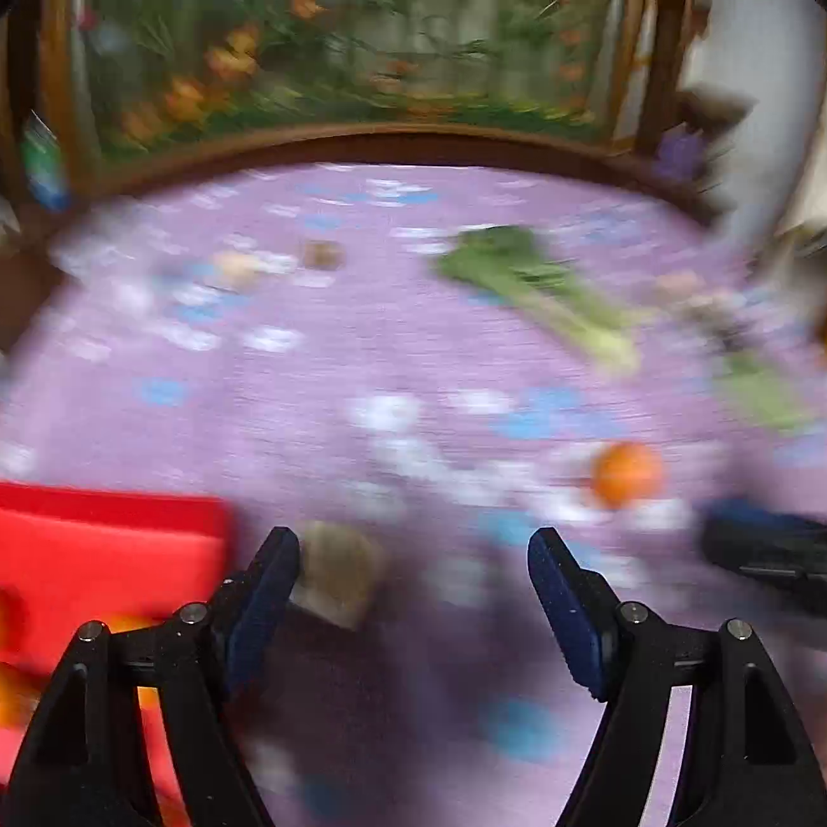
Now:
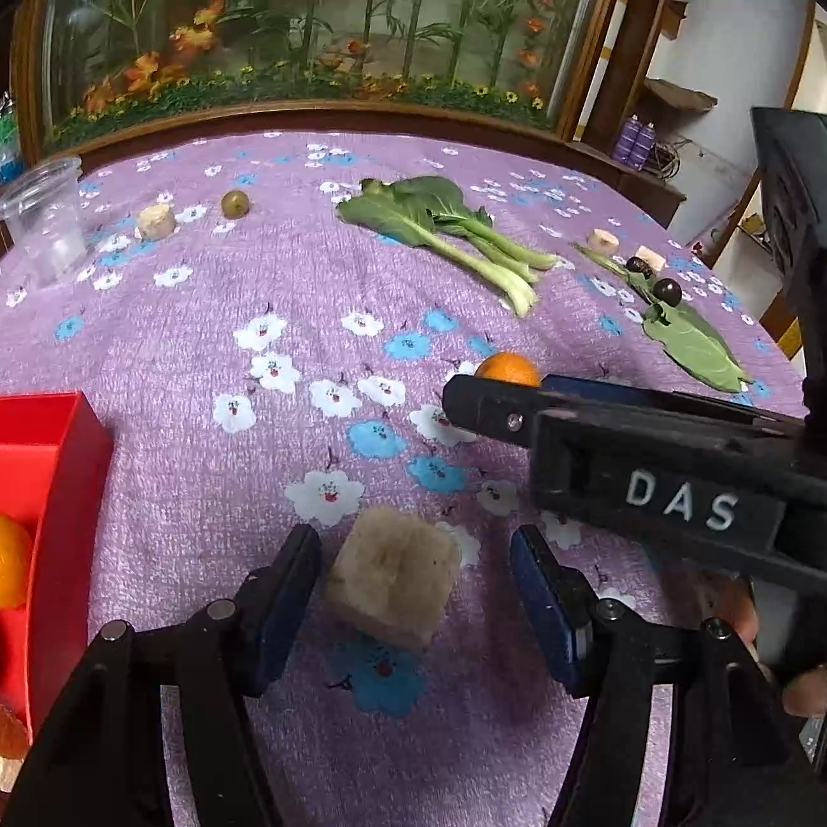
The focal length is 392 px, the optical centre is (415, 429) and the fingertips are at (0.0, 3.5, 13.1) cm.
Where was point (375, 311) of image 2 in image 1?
[492, 384]
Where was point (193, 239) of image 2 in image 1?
[289, 295]
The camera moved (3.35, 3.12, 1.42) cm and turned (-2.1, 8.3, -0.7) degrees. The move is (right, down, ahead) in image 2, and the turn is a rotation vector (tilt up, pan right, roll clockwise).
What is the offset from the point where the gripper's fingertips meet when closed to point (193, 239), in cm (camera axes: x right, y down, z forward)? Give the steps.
Same point in image 1: (289, 295)
Lens distortion: too large to triangulate
Estimated depth: about 22.6 cm
Right of the camera: about -16.1 cm
Down from the camera: about -13.7 cm
Offset = (right, down, depth) - fingertips = (-16.1, -13.7, 22.6) - (0.0, 3.5, 13.1) = (-16.1, -17.2, 9.5) cm
If I closed now, would that point be between the fingertips? no
